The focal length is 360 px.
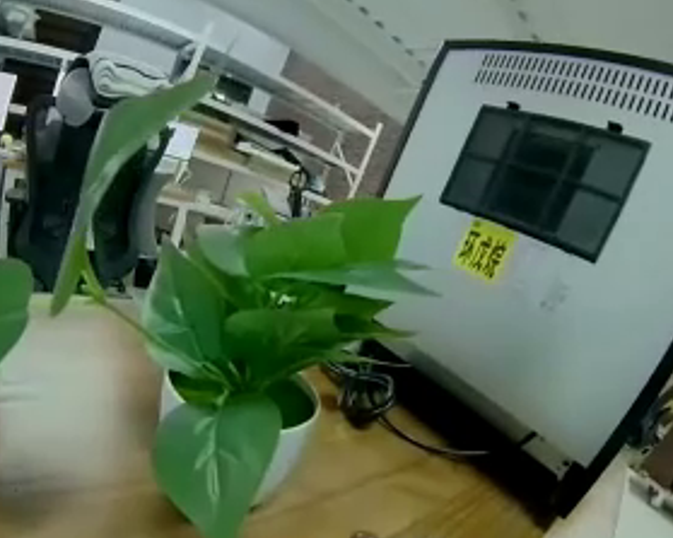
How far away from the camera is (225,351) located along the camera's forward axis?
19.4 centimetres

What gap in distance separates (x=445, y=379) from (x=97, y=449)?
1.191 ft

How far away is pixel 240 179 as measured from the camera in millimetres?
3466

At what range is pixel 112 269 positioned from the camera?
4.424ft

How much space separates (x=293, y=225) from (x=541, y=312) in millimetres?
279

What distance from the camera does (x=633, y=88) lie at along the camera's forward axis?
0.31 meters

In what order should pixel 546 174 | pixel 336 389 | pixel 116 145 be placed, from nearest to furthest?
pixel 116 145, pixel 546 174, pixel 336 389

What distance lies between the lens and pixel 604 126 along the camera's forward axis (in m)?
0.33

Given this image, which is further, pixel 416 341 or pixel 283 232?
pixel 416 341

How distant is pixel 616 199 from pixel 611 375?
0.558 ft

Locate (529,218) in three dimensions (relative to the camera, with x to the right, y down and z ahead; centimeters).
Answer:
(20.2, -6.2, 37.1)

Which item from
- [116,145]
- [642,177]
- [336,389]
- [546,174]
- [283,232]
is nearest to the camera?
[116,145]

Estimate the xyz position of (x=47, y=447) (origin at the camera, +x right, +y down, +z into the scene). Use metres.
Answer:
(-0.199, 0.105, 0.190)

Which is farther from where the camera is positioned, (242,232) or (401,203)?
(242,232)

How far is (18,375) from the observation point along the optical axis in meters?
0.24

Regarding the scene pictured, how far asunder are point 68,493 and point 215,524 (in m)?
0.13

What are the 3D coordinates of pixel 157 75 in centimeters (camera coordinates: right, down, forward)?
(-60.7, -69.7, 122.2)

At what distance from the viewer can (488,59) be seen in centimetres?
45.0

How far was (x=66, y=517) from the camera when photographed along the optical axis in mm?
148

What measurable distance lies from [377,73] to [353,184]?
4.563 feet

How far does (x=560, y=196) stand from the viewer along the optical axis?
0.35 meters

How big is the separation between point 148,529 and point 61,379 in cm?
17.0
